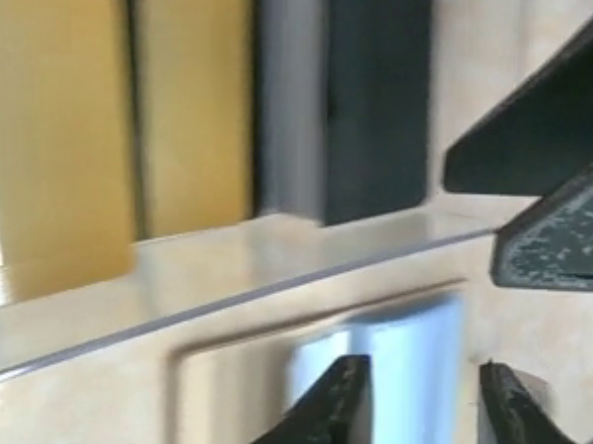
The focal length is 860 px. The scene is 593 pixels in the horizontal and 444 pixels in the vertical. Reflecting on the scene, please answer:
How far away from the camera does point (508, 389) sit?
120 mm

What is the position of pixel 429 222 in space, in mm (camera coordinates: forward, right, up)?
(350, 55, -1)

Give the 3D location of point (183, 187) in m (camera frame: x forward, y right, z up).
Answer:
(0.255, -0.031, 0.010)

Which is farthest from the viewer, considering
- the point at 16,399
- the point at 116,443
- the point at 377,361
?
the point at 377,361

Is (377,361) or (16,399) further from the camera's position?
(377,361)

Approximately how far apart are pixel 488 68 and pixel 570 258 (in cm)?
19.2

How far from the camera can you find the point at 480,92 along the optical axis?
0.361 m

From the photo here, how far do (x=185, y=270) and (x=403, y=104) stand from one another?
3.42 inches

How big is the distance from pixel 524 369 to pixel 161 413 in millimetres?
226

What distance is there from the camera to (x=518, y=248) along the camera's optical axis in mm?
182

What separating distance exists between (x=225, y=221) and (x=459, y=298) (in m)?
0.142

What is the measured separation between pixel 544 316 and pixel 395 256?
13.5 cm

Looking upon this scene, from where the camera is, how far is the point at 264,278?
29.2cm

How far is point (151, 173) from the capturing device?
247 millimetres

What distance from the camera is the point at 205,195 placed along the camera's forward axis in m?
0.261

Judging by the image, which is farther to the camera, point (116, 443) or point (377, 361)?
point (377, 361)

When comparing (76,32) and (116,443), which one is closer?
(76,32)

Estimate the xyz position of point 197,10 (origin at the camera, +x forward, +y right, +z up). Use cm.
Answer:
(24.8, -2.6, 5.8)

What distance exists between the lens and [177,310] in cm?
26.8

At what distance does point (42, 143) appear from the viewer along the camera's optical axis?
19.7cm

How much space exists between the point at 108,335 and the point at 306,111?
0.087 meters

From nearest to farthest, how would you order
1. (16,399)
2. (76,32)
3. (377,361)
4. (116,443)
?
(76,32)
(16,399)
(116,443)
(377,361)

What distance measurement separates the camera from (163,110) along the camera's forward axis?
246 millimetres
